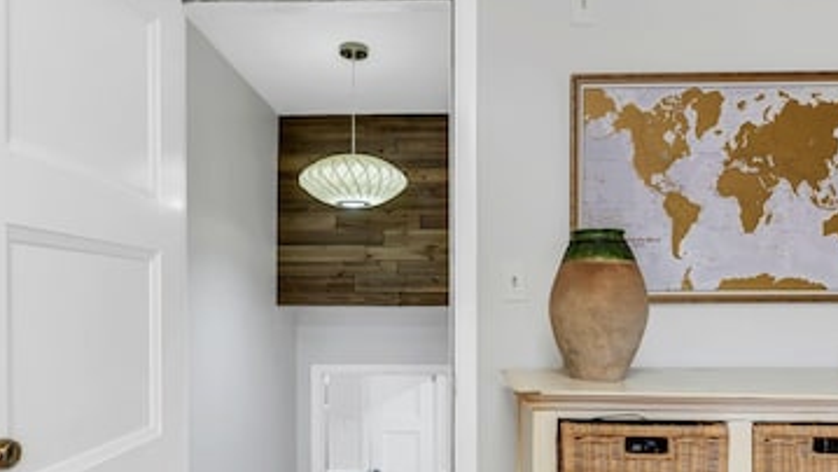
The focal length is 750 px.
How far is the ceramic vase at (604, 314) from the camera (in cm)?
172.7
